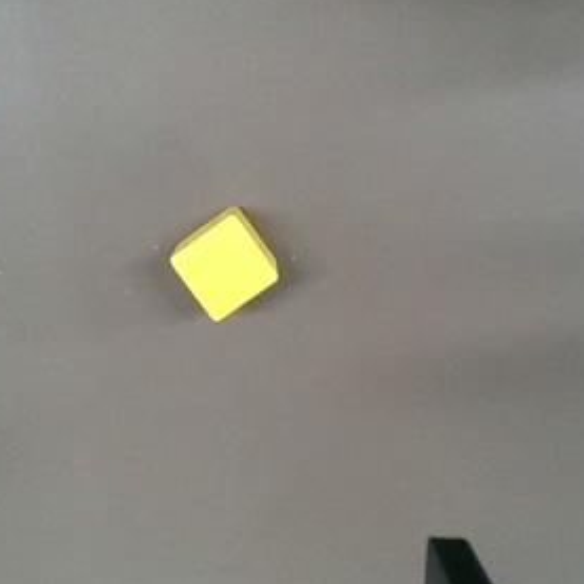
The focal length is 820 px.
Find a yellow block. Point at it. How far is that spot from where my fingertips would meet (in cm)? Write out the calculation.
Where the fingertips would meet: at (194, 557), depth ~ 16.4 cm
Yellow block: at (226, 266), depth ~ 49.0 cm
Forward = object depth - fingertip depth = 49.0 - 16.4 = 32.6 cm
Right of the fingertips ~ -0.2 cm
Down from the fingertips ~ -5.6 cm
Total distance = sqrt(forward**2 + right**2 + down**2) = sqrt(32.6**2 + (-0.2)**2 + (-5.6)**2) = 33.1 cm
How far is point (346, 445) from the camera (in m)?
0.568
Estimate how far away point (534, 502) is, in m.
0.573
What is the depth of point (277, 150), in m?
0.533
